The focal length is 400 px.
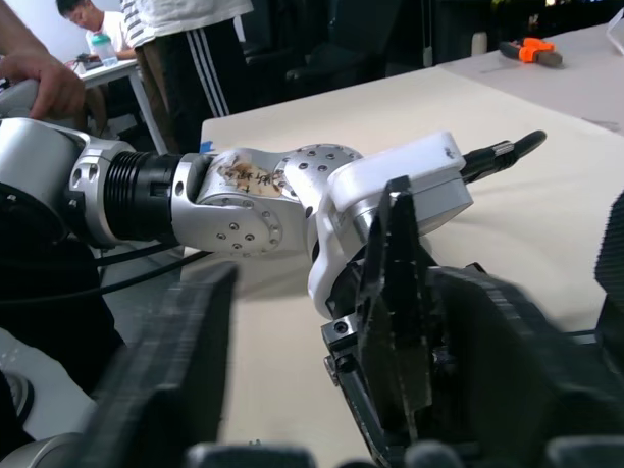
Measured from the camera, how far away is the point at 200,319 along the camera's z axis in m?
0.069

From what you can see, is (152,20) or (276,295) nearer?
(276,295)

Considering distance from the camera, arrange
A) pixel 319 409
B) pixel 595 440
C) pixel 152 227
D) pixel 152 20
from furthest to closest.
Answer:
1. pixel 152 20
2. pixel 152 227
3. pixel 319 409
4. pixel 595 440

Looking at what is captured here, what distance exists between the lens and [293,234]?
9.27 inches

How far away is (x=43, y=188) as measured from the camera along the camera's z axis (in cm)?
21.9

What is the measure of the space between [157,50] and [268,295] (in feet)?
3.336

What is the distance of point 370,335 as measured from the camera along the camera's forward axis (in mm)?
86

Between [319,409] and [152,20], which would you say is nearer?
[319,409]

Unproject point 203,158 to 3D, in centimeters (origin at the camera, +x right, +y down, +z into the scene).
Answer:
(-6.6, -4.6, 24.2)

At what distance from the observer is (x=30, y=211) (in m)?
0.217

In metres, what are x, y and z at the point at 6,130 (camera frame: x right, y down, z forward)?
(-0.173, -0.059, 0.222)

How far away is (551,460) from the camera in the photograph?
5.6 cm

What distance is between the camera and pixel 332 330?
14.7 cm

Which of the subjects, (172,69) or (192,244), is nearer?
(192,244)

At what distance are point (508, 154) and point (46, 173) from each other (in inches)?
9.26

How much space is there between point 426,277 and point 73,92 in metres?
0.598

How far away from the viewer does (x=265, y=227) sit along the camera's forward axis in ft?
0.753

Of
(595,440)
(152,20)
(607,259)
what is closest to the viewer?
(595,440)

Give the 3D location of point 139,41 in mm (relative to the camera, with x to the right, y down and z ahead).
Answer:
(-466, -519, 1061)

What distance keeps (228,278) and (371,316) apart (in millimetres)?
33

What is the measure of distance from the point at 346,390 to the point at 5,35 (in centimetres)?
61.7

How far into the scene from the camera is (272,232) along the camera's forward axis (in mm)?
233
